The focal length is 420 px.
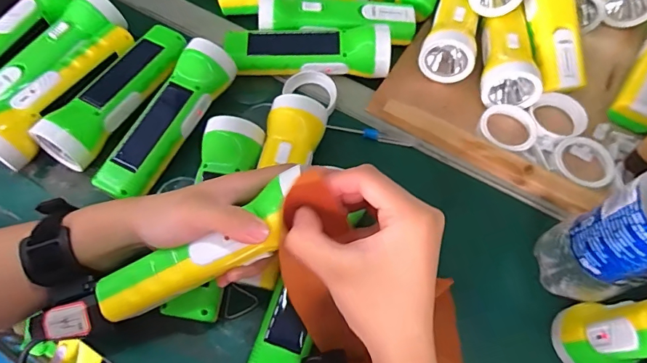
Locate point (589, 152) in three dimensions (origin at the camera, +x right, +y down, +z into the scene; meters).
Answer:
(0.255, -0.028, 0.404)

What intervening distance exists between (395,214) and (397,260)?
0.079 ft

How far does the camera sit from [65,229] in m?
0.299

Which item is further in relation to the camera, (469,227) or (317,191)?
(469,227)

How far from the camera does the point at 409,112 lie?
1.351ft

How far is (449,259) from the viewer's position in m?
0.387

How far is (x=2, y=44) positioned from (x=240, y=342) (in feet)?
1.222

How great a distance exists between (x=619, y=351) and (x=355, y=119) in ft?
0.935

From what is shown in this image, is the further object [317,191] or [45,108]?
[45,108]

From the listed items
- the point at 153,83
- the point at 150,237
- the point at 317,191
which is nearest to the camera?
the point at 317,191

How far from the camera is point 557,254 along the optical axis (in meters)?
0.353

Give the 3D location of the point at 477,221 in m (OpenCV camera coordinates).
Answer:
(0.140, 0.037, 0.383)

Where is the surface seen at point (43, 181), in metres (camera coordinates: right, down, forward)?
(-0.264, 0.000, 0.398)

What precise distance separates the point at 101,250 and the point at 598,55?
545 millimetres

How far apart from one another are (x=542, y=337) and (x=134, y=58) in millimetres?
459

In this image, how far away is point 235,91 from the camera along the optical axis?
0.454 m

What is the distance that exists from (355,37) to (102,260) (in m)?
0.309

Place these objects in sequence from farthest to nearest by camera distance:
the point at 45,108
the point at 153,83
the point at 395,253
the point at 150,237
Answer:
the point at 153,83
the point at 45,108
the point at 150,237
the point at 395,253

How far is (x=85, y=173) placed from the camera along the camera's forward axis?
398 millimetres

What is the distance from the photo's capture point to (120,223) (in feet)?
0.938

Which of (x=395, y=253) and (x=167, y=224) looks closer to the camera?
(x=395, y=253)

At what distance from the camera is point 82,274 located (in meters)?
0.307

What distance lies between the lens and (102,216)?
0.971ft
